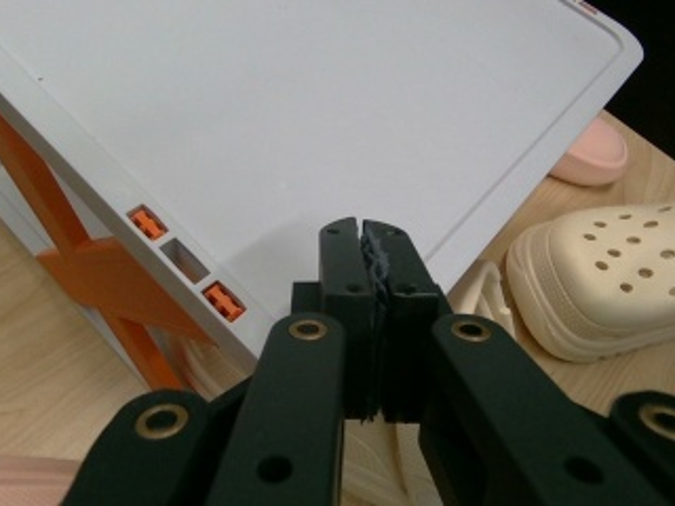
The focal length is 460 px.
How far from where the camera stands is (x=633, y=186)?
1.505 feet

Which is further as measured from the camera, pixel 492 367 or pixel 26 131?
pixel 26 131

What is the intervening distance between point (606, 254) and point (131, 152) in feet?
0.96

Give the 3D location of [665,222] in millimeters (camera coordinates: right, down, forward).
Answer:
(223, -21, 321)

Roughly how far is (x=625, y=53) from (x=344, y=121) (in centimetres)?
15.5

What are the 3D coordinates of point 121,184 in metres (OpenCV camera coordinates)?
(-0.053, -0.017, 0.108)

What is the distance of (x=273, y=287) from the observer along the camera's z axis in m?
0.11

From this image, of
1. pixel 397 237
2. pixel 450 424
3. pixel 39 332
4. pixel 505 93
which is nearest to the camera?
pixel 450 424

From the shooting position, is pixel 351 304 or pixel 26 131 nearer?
pixel 351 304

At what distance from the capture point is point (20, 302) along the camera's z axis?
0.25 meters

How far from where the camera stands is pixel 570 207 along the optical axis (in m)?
0.42

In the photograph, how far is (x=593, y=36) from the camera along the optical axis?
220 millimetres

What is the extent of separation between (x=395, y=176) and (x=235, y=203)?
0.162ft

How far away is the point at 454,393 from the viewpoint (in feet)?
0.21

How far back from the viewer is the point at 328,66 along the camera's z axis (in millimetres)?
157

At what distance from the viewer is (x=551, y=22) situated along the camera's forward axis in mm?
218

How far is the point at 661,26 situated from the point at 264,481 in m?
0.74

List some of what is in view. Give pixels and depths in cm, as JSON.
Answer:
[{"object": "white rack", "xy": [311, 117], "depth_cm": 14.2}]
